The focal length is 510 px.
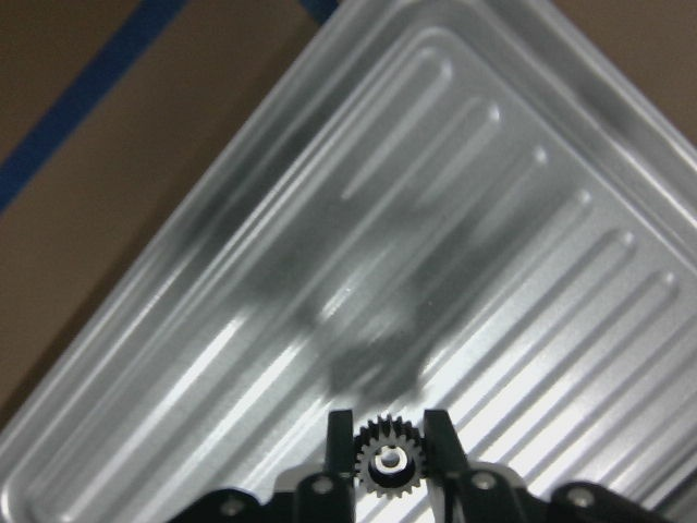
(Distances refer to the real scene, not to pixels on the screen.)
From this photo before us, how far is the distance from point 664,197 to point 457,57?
3.06 inches

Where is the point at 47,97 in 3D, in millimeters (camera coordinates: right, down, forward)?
(-94, -52, 157)

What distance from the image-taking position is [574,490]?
108 millimetres

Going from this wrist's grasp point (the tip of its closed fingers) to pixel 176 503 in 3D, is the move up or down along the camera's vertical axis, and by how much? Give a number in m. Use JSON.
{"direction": "down", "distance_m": 0.027}

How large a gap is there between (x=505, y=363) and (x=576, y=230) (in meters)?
0.048

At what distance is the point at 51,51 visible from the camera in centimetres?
15.5

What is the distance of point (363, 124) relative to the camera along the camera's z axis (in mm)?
155

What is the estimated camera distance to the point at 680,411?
16.7cm

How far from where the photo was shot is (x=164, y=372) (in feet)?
0.554

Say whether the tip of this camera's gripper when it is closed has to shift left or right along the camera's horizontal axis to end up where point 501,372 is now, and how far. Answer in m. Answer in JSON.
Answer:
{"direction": "right", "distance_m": 0.038}

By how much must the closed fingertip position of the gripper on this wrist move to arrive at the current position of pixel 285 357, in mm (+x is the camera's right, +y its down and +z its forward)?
(-33, -26, 7)

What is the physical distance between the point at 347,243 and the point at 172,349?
68mm

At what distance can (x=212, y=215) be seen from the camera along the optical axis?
159 millimetres

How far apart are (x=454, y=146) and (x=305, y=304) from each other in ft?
0.225

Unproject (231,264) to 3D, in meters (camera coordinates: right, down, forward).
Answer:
(-0.038, 0.000, 0.163)

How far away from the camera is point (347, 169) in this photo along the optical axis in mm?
157

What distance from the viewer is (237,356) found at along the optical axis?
168 millimetres

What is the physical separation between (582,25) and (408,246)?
0.275ft

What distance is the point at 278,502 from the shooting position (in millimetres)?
114

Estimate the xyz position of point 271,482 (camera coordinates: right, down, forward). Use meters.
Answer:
(-0.027, 0.076, 0.175)

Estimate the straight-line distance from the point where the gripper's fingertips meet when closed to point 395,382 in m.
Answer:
0.020

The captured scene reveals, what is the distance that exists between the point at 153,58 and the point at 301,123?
0.164ft
